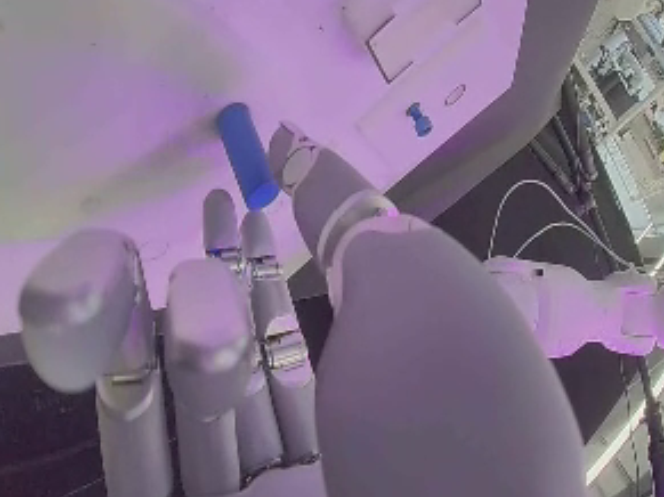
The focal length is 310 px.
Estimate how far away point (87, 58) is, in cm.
7.7
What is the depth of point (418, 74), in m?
0.19
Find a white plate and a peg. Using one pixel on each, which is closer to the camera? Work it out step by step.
White plate: pixel (124, 7), depth ≈ 7.3 cm
Peg: pixel (245, 156), depth ≈ 12.5 cm
Compare the depths: 7.3 < 12.5
Closer to the camera: white plate
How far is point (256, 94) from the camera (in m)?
0.14
